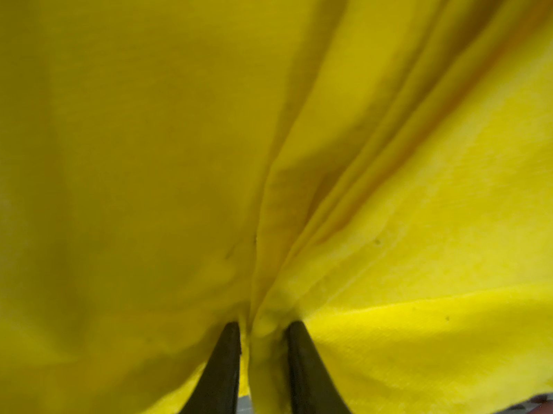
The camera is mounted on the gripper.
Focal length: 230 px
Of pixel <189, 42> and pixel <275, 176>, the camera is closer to pixel <189, 42>.
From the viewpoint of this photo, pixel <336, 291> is 3.6 inches away.
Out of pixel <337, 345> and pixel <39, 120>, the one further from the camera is pixel <337, 345>.
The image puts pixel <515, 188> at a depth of 2.9 inches.
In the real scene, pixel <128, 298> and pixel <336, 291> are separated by 3.1 inches, point to point.
